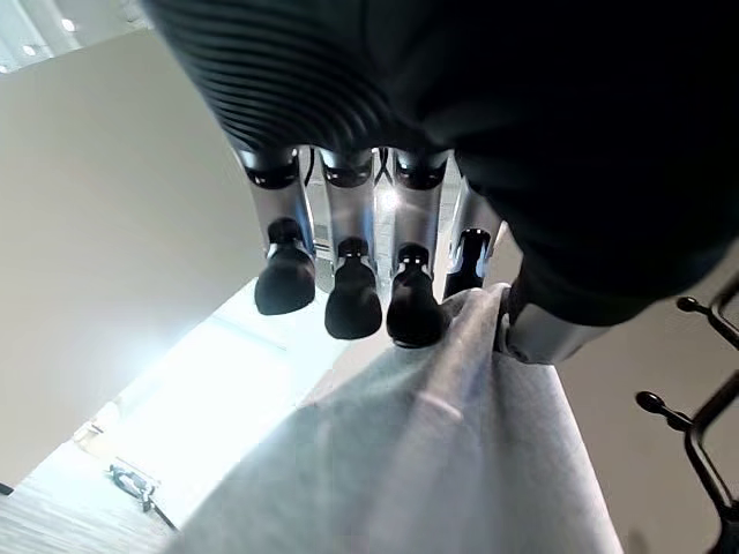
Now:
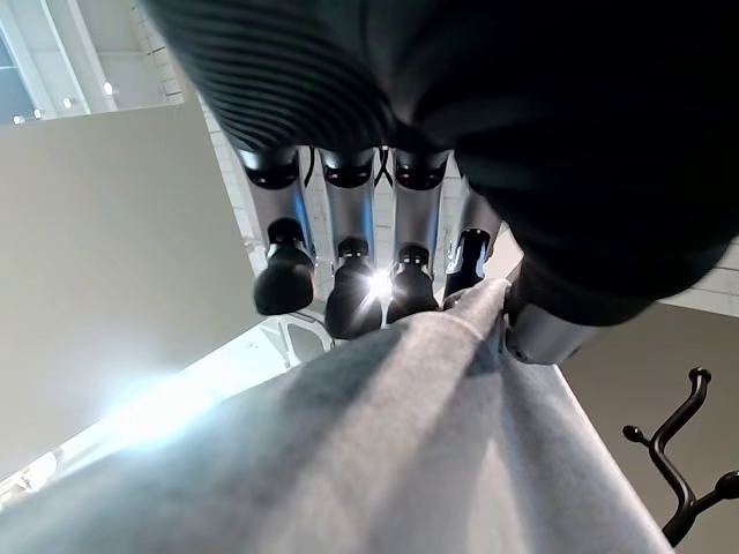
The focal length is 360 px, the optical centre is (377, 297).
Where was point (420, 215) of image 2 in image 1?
on the gripper
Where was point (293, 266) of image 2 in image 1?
on the gripper
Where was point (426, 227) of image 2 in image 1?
on the gripper
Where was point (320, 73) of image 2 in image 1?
on the gripper
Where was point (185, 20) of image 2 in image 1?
on the gripper
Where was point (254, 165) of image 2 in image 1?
on the gripper
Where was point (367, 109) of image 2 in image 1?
on the gripper
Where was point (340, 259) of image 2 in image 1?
on the gripper
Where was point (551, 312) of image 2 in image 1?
on the gripper
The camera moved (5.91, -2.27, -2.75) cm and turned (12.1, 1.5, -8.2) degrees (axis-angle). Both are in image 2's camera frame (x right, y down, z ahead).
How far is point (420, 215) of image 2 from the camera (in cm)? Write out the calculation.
Same point in image 1: it moves with the camera, so can't triangulate
Depth by eye ≈ 14.0 cm
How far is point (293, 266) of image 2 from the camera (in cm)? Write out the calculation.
Same point in image 1: it moves with the camera, so can't triangulate
Depth by eye ≈ 13.1 cm
